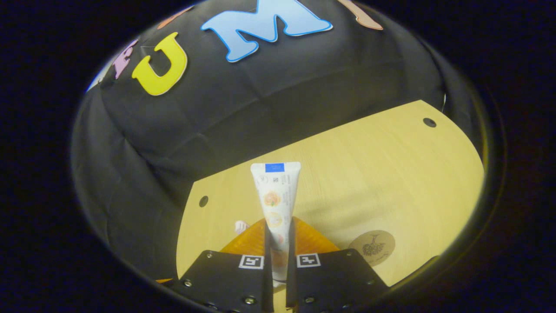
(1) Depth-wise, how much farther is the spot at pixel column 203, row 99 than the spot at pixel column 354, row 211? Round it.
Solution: The spot at pixel column 203, row 99 is farther by 17 cm.
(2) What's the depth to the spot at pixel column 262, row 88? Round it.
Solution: It's roughly 38 cm from the lens.
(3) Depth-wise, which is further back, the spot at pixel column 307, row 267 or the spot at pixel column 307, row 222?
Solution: The spot at pixel column 307, row 222 is further.
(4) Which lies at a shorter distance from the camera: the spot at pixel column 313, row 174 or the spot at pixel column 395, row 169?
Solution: The spot at pixel column 395, row 169 is closer.
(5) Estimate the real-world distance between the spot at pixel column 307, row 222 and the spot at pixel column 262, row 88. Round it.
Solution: Straight line: 43 cm.
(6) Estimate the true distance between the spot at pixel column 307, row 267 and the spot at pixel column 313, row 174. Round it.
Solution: That's roughly 29 cm.
